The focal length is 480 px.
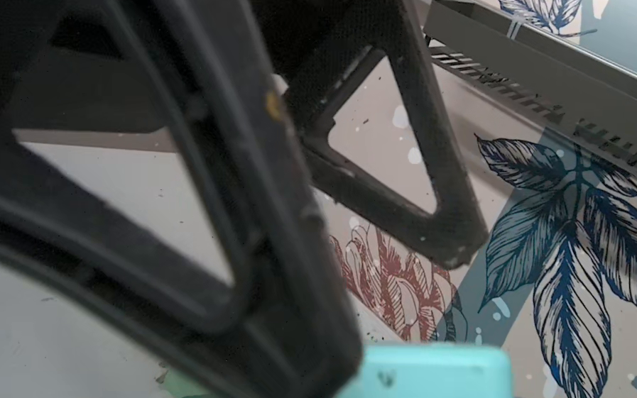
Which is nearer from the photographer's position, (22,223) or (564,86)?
(22,223)

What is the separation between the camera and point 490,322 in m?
0.64

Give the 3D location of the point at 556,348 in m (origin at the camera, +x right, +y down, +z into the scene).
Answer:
(0.303, 0.178, 0.585)

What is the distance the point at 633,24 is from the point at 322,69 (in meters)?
0.56

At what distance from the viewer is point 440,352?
0.08 metres

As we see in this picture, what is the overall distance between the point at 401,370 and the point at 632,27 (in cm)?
62.0

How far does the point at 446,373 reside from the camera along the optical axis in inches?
3.16

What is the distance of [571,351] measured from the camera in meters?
0.57

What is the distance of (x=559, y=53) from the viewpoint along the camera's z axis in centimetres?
51.8

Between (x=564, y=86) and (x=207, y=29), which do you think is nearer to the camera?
(x=207, y=29)

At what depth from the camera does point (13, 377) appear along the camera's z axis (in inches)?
15.80

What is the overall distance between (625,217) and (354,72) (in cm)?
53.9

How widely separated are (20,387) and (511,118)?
22.48 inches

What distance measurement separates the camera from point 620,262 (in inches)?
21.25

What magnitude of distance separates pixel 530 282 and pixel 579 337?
84 millimetres

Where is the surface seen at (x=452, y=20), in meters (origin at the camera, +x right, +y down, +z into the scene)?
(0.146, -0.182, 0.491)

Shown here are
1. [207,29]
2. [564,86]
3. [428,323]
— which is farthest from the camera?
[428,323]

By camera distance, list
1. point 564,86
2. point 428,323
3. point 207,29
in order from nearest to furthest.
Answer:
point 207,29 < point 564,86 < point 428,323

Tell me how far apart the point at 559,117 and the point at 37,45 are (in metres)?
0.46

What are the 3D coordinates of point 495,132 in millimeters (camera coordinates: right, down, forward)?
(248, -87, 632)

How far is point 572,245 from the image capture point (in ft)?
1.88

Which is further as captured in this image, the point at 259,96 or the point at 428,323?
the point at 428,323

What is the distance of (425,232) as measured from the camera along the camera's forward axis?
130 mm
